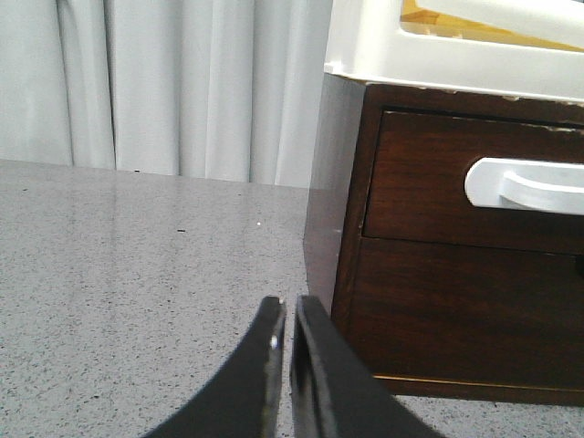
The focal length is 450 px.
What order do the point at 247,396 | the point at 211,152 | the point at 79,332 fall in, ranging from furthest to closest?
the point at 211,152, the point at 79,332, the point at 247,396

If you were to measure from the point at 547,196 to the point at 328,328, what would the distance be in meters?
0.202

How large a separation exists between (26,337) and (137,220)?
261mm

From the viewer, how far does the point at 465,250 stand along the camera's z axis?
289 millimetres

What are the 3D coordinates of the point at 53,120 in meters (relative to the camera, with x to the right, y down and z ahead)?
(-0.411, -0.137, 0.780)

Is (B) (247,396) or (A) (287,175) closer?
(B) (247,396)

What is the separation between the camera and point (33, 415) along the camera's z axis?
27.9 centimetres

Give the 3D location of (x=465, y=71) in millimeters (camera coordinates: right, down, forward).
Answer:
(102, -76, 266)

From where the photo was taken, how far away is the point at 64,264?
46.8 centimetres

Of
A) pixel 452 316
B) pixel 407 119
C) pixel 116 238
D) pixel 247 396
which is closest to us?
pixel 247 396

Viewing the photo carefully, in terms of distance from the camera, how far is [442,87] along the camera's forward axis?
0.269m

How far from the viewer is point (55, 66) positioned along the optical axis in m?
0.752

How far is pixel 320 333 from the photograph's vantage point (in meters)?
0.091

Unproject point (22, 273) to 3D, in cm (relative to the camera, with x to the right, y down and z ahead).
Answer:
(-26.4, 7.1, 44.3)

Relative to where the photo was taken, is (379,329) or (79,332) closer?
(379,329)

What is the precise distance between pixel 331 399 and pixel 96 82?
79.9 cm

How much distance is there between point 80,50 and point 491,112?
0.700 m

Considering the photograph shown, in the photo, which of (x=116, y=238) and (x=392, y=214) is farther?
(x=116, y=238)

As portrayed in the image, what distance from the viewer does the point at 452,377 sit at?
12.60 inches

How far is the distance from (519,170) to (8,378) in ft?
1.171

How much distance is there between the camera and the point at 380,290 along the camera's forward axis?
0.980ft

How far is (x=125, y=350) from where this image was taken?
0.345 metres

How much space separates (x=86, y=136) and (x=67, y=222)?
0.277 m
